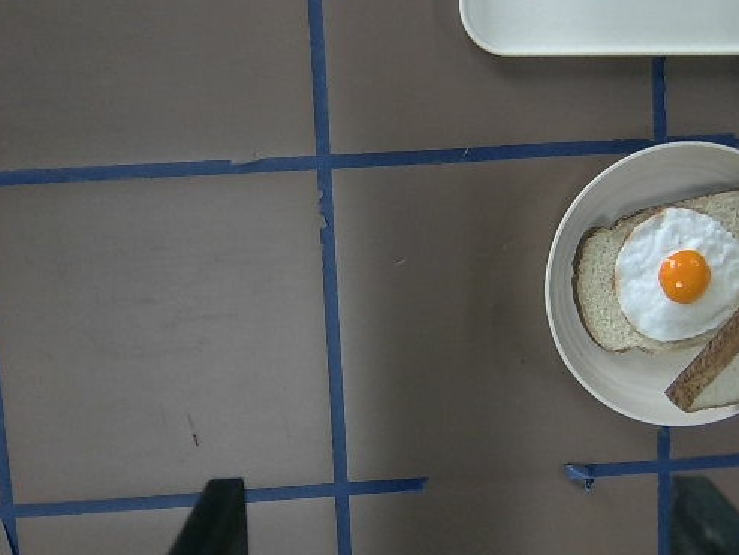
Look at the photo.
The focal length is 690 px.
How far is the bread @ x=727, y=374 from my fingertips? Reply in plain English.
That's about 31.8 centimetres.
How far is the plate @ x=681, y=169 from my fingertips? Reply in plain English.
That's about 39.1 centimetres.
